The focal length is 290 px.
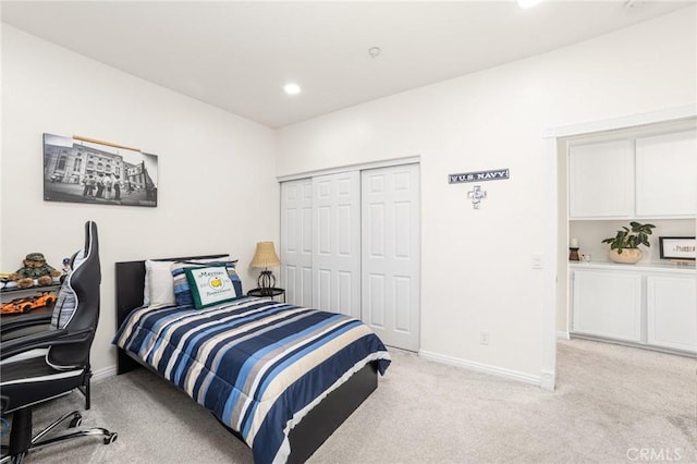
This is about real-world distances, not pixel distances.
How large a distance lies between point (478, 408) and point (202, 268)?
8.82 ft

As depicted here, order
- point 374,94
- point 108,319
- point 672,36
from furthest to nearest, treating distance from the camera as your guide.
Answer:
point 374,94, point 108,319, point 672,36

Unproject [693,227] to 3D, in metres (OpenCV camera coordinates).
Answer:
(3.94, -0.06, 3.36)

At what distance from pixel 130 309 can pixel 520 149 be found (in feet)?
12.7

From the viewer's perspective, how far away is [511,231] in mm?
2629

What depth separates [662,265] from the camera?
133 inches

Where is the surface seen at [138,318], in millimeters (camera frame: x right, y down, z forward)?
(-1812, 748, 2543)

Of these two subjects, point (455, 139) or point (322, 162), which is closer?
point (455, 139)

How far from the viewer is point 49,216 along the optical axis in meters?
2.36

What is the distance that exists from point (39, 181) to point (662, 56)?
473 centimetres

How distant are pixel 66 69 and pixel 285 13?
1958mm

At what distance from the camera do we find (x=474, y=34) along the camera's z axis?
7.47 feet

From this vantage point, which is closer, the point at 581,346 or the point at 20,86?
the point at 20,86

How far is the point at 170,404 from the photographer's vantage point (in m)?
2.25

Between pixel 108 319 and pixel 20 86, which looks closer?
pixel 20 86

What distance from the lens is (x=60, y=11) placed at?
2039 mm

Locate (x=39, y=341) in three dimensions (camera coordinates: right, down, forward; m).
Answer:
(-1.50, 0.53, 1.43)

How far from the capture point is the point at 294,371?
5.49ft

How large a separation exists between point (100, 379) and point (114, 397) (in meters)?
0.43

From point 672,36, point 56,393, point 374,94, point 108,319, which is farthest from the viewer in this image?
point 374,94

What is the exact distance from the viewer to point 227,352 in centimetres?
181

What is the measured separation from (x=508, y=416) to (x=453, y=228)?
159cm

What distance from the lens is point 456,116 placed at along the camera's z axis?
9.49 feet
